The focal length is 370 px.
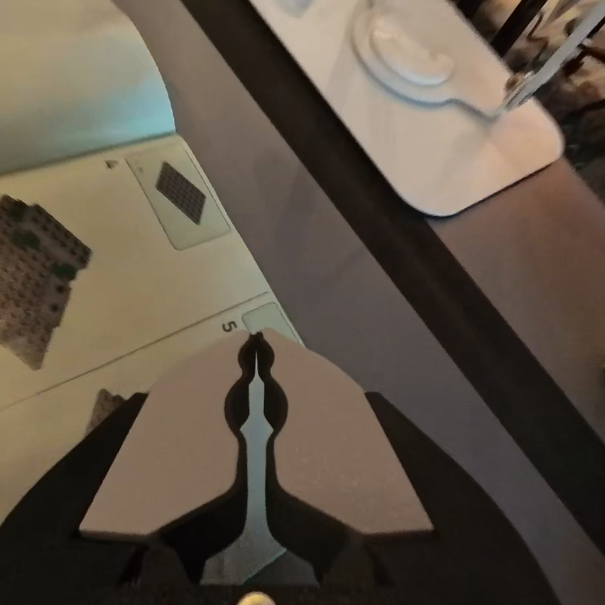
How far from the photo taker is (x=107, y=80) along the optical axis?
178mm

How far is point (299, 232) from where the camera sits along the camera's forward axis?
0.670 feet

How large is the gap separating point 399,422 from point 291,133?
19.5cm

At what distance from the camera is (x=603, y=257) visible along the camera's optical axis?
0.921 ft

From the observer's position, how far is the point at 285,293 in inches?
7.27

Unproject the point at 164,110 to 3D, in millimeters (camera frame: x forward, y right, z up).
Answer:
(192, -71, 93)

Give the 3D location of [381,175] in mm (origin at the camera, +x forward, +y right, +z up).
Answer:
(244, 44, 73)

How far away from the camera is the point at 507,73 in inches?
12.92

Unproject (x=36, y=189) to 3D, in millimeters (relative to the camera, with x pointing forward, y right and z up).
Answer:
(160, -120, 50)

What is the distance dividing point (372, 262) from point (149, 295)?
0.119m

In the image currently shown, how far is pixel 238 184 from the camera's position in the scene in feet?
0.672

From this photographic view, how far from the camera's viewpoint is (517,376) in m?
0.212

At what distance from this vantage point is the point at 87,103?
173 millimetres

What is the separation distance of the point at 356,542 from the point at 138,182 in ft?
0.585

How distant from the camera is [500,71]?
32.6cm

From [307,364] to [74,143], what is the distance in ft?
0.513
